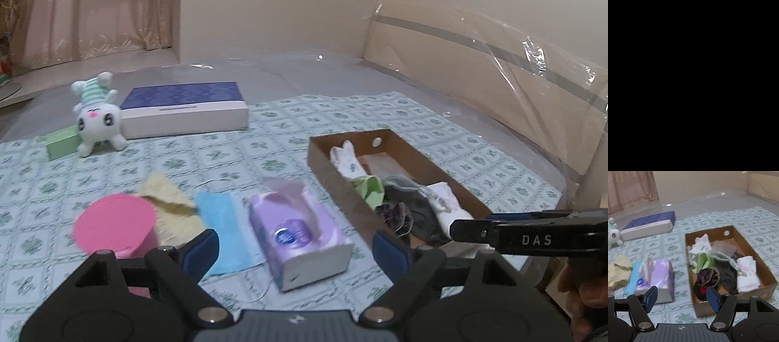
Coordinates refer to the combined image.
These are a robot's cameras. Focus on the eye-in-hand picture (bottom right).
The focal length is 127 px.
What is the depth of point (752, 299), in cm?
8.5
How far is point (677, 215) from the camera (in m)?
0.95
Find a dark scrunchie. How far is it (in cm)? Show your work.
Location: (707, 276)
Edge pixels: (695, 281), (718, 287)
Span in the image = √((718 - 695)² + (287 - 281)²) = 24 px
Real span ≈ 6.8 cm
Depth = focal length × real span / span in the image = 127 × 6.8 / 24 = 36.0 cm
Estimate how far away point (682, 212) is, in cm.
100.8
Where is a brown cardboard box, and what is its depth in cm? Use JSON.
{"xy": [765, 266], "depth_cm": 29.4}
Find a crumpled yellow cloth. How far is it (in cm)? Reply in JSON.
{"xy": [616, 272], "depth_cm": 49.7}
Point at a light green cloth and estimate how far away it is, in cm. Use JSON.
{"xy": [702, 262], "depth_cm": 41.4}
